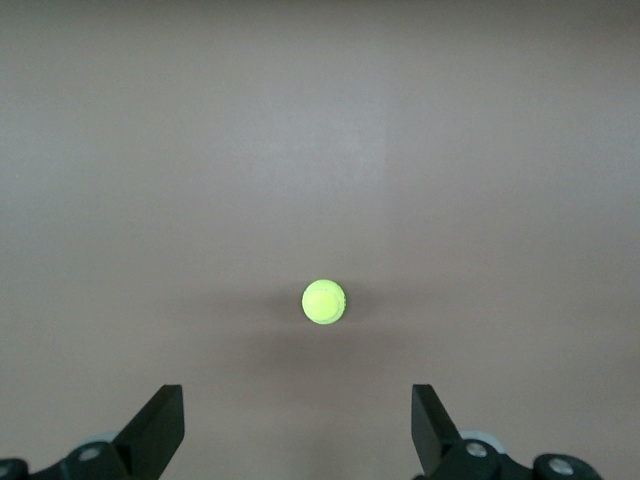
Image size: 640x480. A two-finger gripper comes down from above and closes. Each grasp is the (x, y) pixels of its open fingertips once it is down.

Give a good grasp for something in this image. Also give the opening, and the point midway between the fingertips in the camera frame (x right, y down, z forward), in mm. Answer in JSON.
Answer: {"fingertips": [[296, 298], [350, 300]], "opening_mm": 82, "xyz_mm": [0, 83, 590]}

